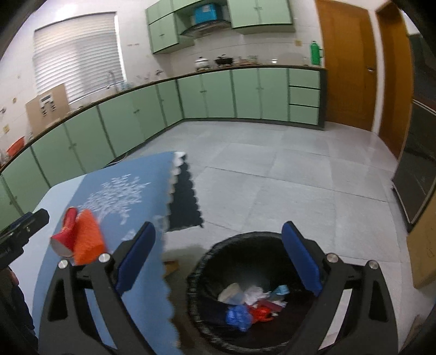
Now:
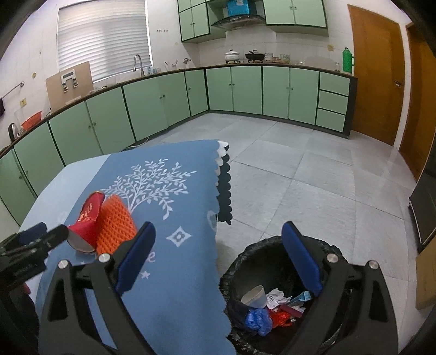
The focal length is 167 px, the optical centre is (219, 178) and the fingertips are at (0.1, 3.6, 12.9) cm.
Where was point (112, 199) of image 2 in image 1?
[85, 212]
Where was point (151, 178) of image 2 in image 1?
[116, 192]
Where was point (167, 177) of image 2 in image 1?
[128, 190]
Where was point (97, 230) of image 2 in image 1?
[74, 238]
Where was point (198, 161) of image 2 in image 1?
[153, 173]
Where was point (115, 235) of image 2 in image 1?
[88, 241]
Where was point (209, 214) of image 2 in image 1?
[157, 217]
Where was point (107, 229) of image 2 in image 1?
[81, 237]
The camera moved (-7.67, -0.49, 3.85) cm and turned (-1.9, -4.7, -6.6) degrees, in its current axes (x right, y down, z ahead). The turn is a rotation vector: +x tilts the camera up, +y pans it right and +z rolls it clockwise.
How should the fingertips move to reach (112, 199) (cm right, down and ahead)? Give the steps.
Same point in image 1: (85, 212)
Lens distortion: too large to triangulate
Depth by eye ≈ 23.6 cm
Right of the camera ≈ -17.7 cm
Down from the camera ≈ 3.4 cm
From the fingertips = (right, down, depth) − fingertips = (-17.7, 3.4, 23.6) − (0.1, 3.6, 12.9) = (-17.8, -0.2, 10.7) cm
If I closed now, would that point be between the fingertips? no
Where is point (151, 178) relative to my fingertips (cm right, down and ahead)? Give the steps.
Same point in image 1: (116, 192)
Lens distortion: too large to triangulate
Depth by eye ≈ 31.4 cm
Right of the camera ≈ -13.4 cm
Down from the camera ≈ 0.0 cm
From the fingertips = (right, down, depth) − fingertips = (-13.4, 0.0, 31.4) − (0.1, 3.6, 12.9) = (-13.5, -3.6, 18.5) cm
If I closed now, would that point be between the fingertips? no
